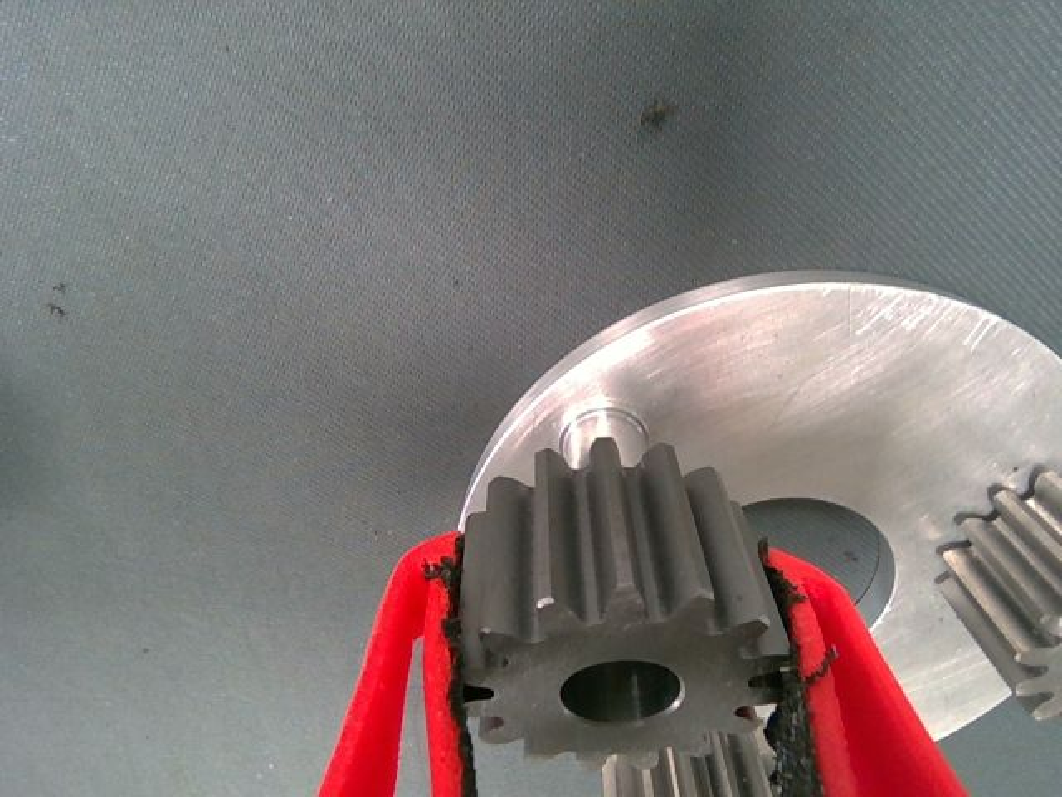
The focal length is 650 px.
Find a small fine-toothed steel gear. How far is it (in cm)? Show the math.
Location: (621, 623)
Opposite edges: (462, 602), (772, 602)
Apparent span = 772 - 462 = 310 px
Real span: about 3.7 cm
Depth = focal length * real span / apparent span = 650 * 3.7 / 310 = 7.8 cm
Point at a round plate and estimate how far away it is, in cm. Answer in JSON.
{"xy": [883, 399], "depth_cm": 11.5}
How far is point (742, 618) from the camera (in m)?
0.074
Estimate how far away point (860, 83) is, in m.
0.102
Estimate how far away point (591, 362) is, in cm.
11.3
